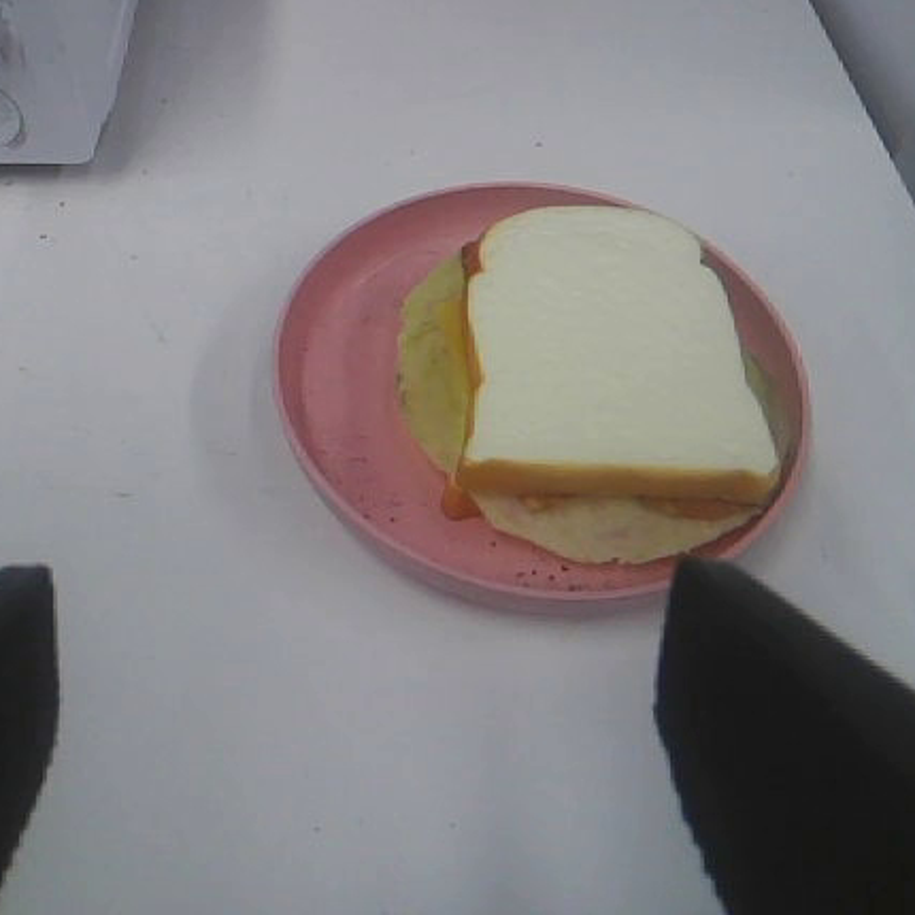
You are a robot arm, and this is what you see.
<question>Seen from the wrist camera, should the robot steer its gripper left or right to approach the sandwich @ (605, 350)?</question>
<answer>right</answer>
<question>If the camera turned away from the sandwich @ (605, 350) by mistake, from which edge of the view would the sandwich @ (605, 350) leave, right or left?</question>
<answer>right</answer>
